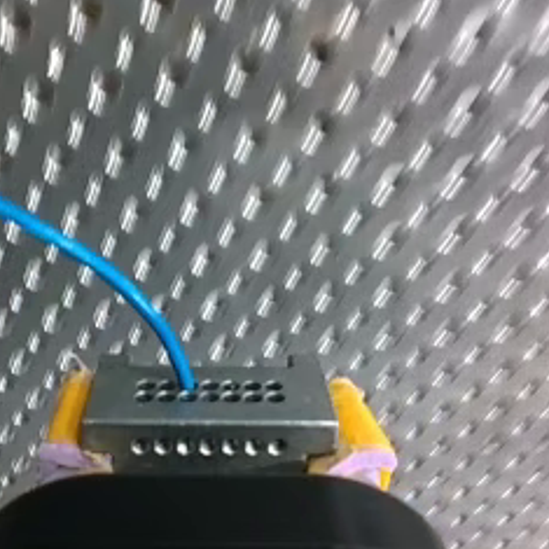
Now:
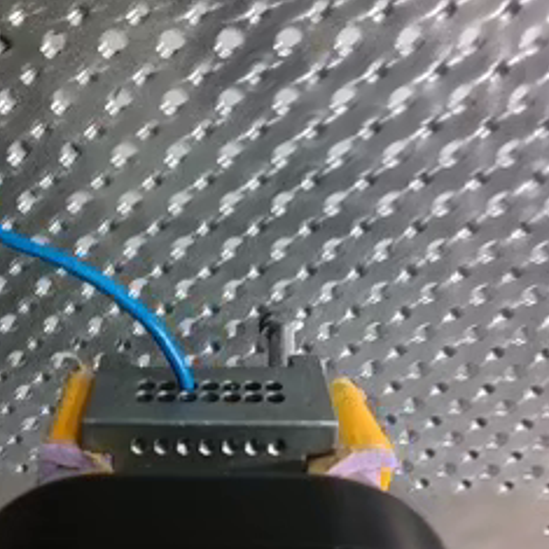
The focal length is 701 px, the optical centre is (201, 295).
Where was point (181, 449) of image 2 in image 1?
moved
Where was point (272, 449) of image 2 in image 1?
moved
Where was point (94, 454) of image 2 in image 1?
moved
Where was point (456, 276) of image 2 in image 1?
out of view
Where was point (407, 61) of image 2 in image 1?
out of view
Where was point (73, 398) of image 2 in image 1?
on the gripper
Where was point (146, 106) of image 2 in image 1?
out of view
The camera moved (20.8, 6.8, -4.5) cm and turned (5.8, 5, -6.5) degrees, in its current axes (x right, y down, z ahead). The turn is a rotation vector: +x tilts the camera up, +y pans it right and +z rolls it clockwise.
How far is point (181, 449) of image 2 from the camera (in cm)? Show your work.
In image 1: it moved, so can't triangulate
Depth by eye ≈ 11.4 cm
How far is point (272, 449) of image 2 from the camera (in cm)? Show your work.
In image 1: it moved, so can't triangulate
Depth by eye ≈ 11.4 cm
